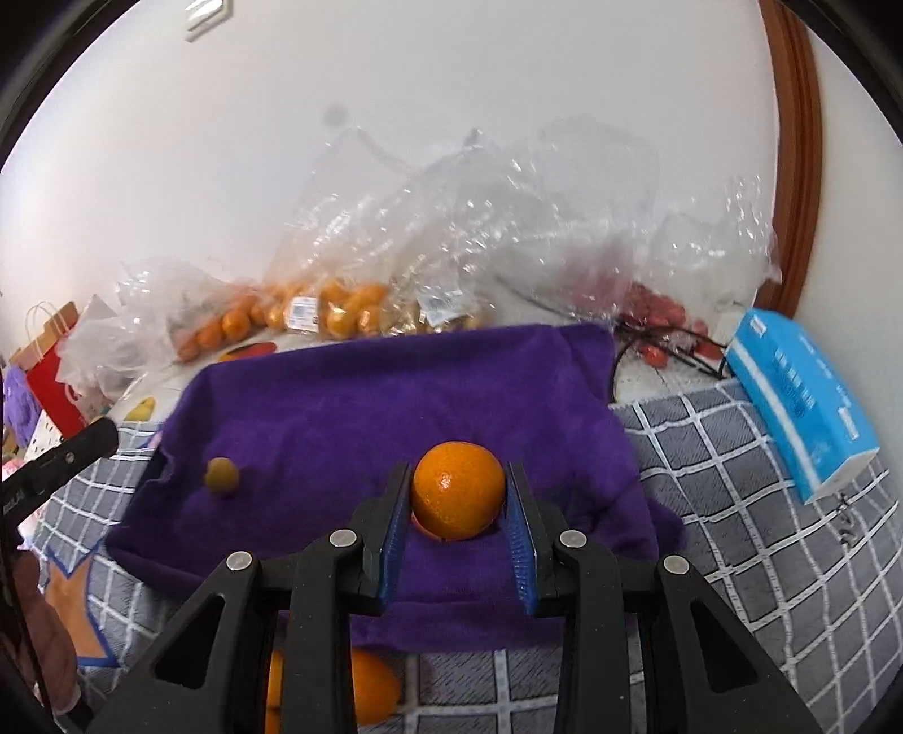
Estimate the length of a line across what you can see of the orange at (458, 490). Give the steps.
True size ≈ 3.3 cm
Edges: (458, 441), (458, 541)
Size in the image = 541 - 441 = 100 px
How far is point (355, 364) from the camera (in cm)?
27.9
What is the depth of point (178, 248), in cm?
39.2
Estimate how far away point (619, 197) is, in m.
0.20
